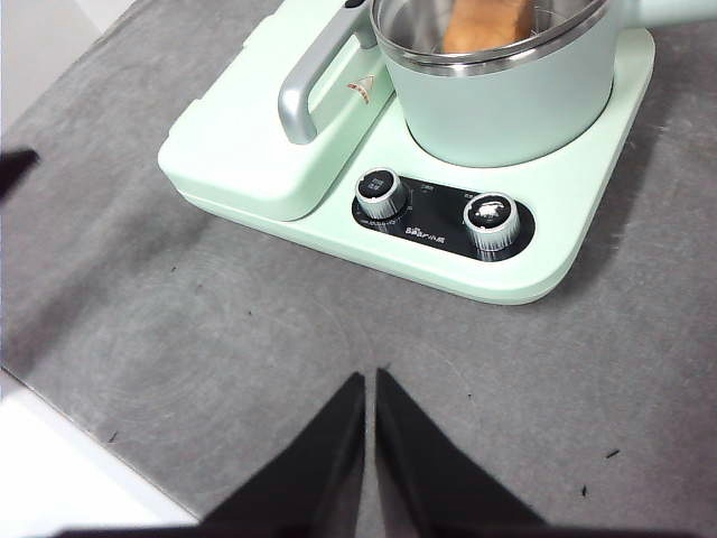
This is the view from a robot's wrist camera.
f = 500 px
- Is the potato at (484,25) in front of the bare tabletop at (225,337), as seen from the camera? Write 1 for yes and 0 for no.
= 1
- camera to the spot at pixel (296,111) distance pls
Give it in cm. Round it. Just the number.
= 36
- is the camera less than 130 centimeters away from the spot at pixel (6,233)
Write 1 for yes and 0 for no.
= 1
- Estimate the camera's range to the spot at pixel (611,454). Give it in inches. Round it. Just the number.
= 12
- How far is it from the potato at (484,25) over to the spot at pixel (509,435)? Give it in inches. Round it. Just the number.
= 10
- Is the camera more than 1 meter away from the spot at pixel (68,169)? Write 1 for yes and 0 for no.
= 0
